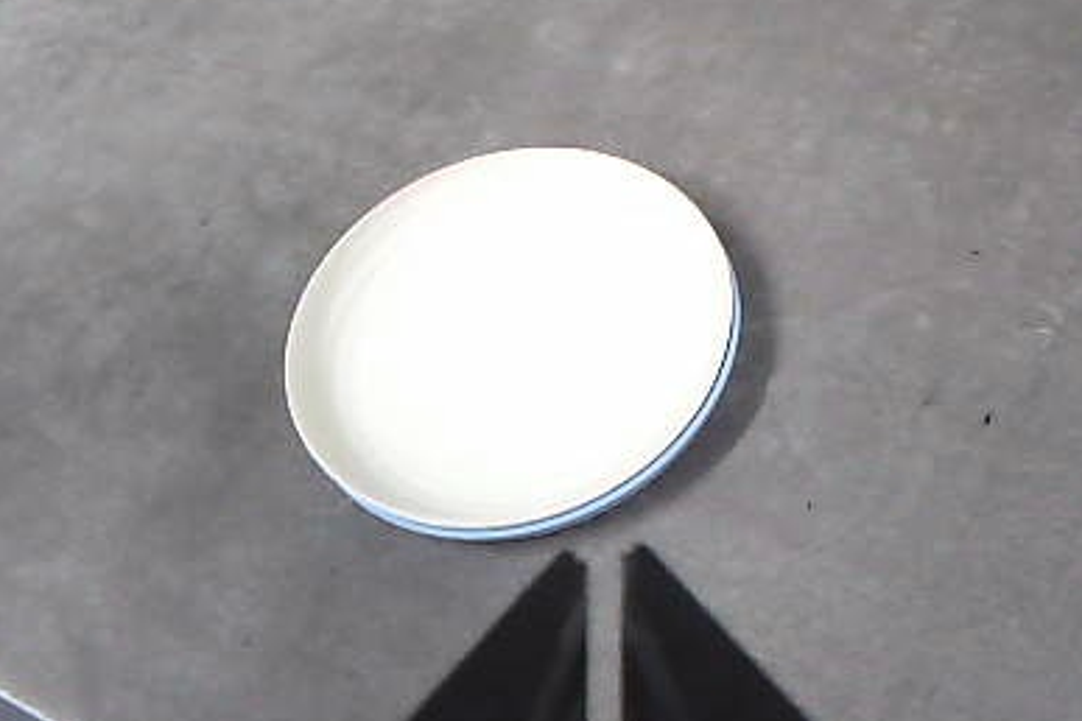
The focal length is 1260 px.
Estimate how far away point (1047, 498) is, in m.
0.47
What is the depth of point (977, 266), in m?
0.55
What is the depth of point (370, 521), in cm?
54.6
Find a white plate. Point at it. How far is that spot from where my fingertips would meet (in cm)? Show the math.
Where the fingertips would meet: at (608, 591), depth ≈ 12.3 cm
White plate: at (507, 336), depth ≈ 57.7 cm
Forward = object depth − fingertip depth = 57.7 − 12.3 = 45.4 cm
Right of the fingertips ≈ -4.3 cm
Down from the fingertips ≈ -0.8 cm
Distance = √(forward² + right² + down²) = √(45.4² + (-4.3)² + (-0.8)²) = 45.6 cm
